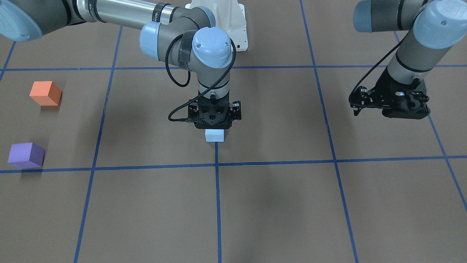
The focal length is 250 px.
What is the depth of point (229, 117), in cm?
71.5
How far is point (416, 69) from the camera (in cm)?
48.5
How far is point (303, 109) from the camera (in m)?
0.94
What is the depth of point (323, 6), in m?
1.17
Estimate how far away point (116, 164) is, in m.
0.82
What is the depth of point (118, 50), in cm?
100.6
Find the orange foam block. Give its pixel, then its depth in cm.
(45, 93), 84.3 cm
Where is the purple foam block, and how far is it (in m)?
(29, 155), 0.760 m
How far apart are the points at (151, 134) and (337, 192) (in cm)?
64.8
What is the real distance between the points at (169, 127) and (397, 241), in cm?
80.9
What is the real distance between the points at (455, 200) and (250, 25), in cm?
98.8
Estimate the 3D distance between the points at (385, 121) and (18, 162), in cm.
122.1
